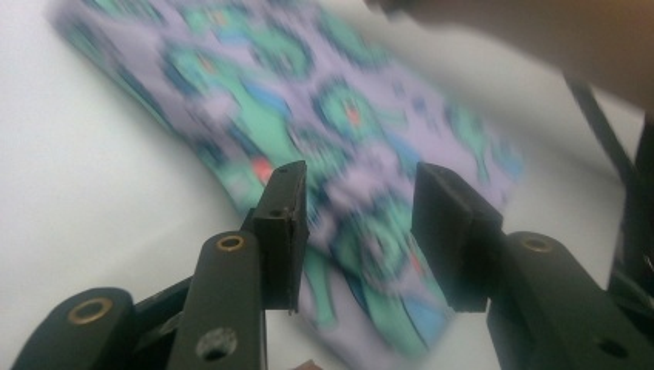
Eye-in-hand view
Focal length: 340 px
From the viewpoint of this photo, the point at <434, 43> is 0.29 m away.
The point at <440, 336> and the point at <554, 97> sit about 0.24 m from each other.
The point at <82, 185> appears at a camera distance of 0.14 m.
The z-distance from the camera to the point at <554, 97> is 0.28 m.
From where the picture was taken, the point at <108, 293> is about 0.06 m away.
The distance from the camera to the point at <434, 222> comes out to 0.09 m.
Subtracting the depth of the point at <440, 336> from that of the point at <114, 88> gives 0.04 m.
